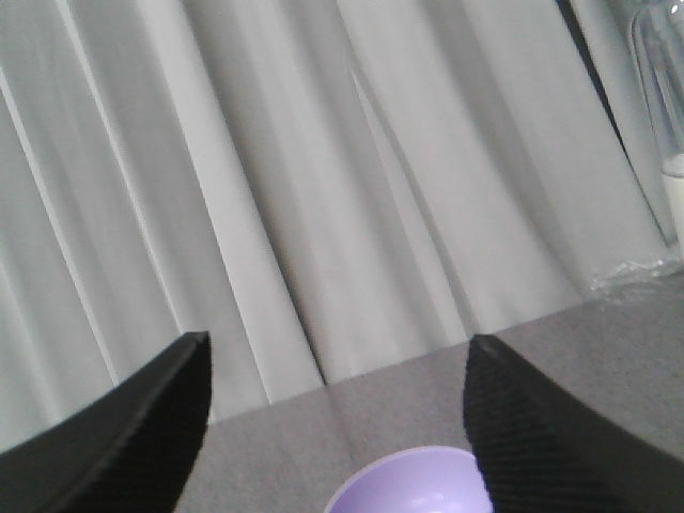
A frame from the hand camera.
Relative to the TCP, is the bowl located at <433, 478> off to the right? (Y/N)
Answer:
Y.
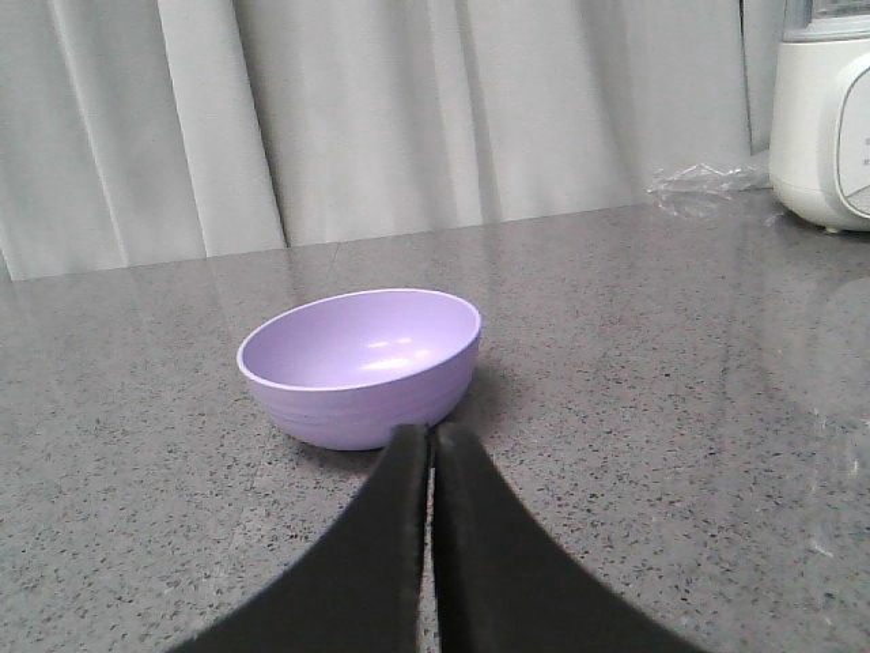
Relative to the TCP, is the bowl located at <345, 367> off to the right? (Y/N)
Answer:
N.
